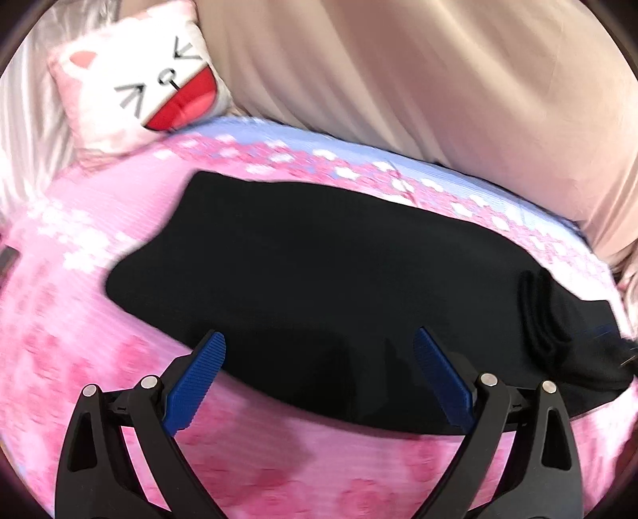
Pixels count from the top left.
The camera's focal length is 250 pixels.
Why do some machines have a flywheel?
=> A flywheel stores rotational energy and helps keep the machine turning at a steady speed.
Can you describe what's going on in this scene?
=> A two-fingered gripper hovers over a pink, flower-patterned surface where a dark piece of cloth is spread out. Behind the cloth are a cushion with a cartoon face and a large, smooth beige fabric shape.
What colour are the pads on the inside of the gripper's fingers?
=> Blue.
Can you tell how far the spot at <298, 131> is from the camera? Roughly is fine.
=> about 45cm
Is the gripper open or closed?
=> Open.
